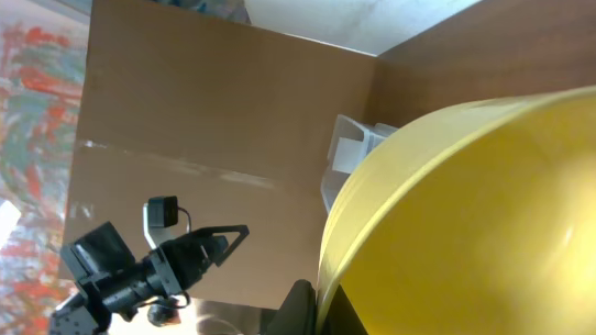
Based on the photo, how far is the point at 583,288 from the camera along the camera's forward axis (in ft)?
0.407

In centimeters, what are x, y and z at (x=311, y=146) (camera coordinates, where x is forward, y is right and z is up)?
(102.4, 4.1, 6.0)

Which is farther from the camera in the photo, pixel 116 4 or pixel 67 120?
pixel 67 120

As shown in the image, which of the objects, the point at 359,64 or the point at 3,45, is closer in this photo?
the point at 359,64

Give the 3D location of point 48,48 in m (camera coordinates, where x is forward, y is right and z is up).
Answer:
(2.361, -1.596, 0.764)

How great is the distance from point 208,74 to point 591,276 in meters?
0.964

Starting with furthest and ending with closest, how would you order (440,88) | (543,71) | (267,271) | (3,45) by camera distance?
(3,45) → (267,271) → (440,88) → (543,71)

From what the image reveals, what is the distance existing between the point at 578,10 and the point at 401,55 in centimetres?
49.1

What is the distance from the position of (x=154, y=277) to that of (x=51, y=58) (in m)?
2.490

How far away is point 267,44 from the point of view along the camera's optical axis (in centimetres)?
97.5

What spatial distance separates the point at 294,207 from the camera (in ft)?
3.437

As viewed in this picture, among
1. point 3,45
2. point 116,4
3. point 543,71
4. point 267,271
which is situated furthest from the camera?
point 3,45

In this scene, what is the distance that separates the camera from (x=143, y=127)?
985 millimetres

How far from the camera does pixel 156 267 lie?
47.3 centimetres

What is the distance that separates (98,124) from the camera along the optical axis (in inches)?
38.45

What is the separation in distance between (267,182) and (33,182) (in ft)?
7.279

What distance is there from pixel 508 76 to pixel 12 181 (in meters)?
2.985

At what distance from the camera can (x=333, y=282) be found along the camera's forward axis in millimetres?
76

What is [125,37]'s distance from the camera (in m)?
0.945

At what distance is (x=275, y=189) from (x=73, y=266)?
23.31 inches

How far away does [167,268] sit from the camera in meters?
0.454

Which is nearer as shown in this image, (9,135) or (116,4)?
(116,4)

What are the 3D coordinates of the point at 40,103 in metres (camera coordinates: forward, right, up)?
(2.407, -1.682, 0.418)
